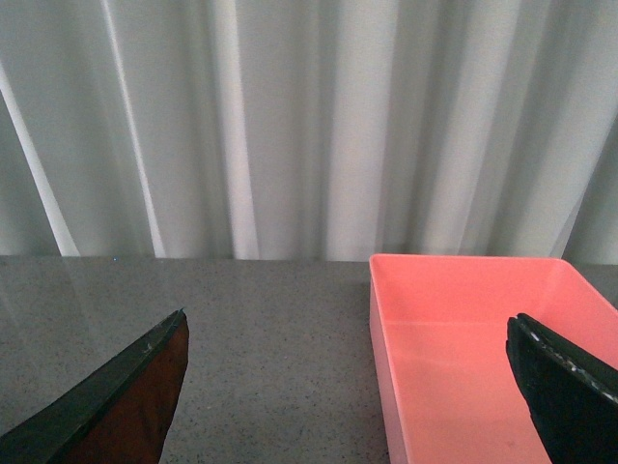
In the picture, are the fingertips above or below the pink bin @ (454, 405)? The fingertips appear above the pink bin @ (454, 405) in the picture.
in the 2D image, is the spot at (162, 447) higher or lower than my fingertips The spot at (162, 447) is lower in the 2D image.
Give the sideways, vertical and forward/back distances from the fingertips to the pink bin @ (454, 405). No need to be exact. You'd move 15cm to the right, 29cm down and 19cm forward.
